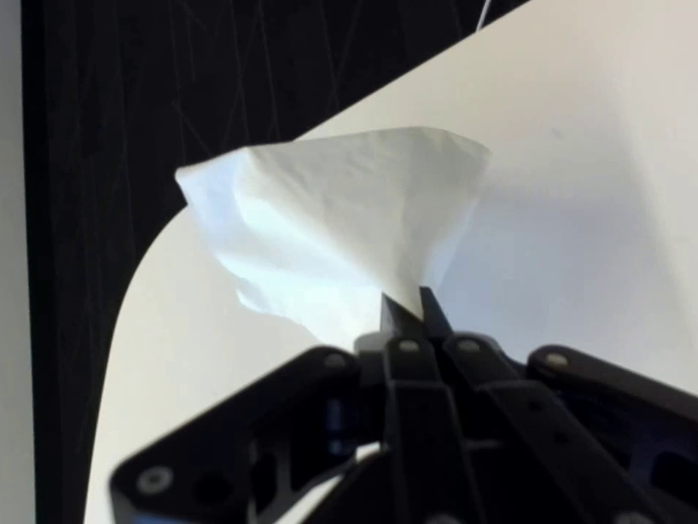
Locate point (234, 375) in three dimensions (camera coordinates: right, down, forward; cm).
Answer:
(-7.2, 7.1, 33.0)

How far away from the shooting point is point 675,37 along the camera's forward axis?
0.690 feet

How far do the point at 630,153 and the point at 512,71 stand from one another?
0.063 metres

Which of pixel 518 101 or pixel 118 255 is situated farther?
pixel 118 255

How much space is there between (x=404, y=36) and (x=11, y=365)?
2.035 meters

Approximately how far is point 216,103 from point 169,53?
339 millimetres

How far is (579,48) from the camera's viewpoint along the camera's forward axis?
229 millimetres

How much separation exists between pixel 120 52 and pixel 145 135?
0.374 metres

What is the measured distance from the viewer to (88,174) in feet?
6.585

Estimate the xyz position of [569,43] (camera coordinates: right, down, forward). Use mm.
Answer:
(92, -91, 231)

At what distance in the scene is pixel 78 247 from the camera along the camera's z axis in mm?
2026

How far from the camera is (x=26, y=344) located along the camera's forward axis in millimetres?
2202

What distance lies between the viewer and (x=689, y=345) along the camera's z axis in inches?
7.88

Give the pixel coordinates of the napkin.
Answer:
[342,208]

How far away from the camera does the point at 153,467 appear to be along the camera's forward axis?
86 mm

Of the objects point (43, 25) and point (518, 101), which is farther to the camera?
point (43, 25)

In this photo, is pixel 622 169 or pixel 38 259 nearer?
pixel 622 169

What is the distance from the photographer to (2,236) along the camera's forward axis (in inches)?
87.66
